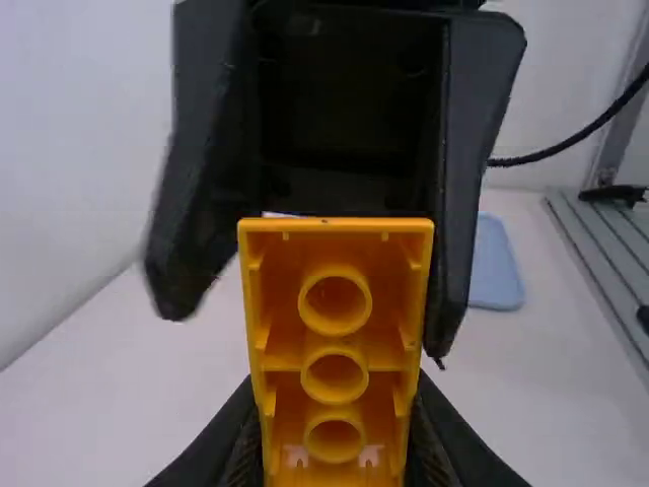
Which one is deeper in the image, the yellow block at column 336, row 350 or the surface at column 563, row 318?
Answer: surface at column 563, row 318
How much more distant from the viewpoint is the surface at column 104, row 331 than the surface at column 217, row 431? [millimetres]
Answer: 412
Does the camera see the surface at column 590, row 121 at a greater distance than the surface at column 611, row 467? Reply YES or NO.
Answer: YES.
